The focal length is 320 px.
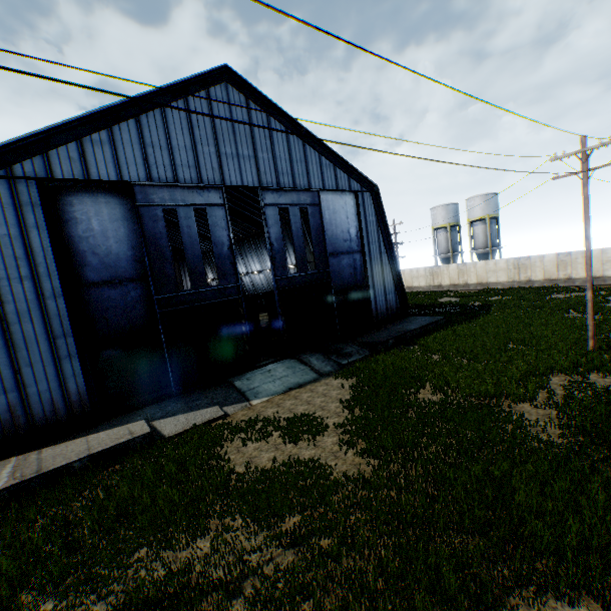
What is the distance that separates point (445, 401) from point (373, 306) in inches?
532

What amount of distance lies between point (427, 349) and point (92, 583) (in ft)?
56.1

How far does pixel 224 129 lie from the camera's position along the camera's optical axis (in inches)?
711

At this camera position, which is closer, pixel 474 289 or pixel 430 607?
pixel 430 607

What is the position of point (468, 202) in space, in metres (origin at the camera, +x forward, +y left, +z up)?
(46.69, -23.72, 14.93)

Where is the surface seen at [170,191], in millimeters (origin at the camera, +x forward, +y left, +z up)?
(16184, 6740, 5692)

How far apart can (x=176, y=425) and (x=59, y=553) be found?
6.10 m

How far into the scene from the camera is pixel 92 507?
9.06 meters

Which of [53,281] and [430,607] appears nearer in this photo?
[430,607]

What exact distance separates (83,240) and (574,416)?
2015cm

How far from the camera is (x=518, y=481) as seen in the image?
24.6 feet

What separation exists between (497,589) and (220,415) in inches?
445

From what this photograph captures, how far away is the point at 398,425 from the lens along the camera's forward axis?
11004mm

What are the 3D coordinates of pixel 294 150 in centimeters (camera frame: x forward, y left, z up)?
(2090, 67, 1002)

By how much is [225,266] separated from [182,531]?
12.7 meters

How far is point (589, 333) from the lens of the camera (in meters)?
14.9

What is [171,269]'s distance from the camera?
16196 mm

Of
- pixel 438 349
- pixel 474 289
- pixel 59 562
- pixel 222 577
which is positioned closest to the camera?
pixel 222 577

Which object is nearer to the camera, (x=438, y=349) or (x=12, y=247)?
(x=12, y=247)

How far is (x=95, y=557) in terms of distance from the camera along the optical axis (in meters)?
7.49

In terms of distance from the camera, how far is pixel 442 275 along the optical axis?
149 feet

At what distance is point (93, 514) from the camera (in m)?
8.85

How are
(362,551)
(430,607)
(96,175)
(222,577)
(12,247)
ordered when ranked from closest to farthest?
(430,607)
(222,577)
(362,551)
(12,247)
(96,175)
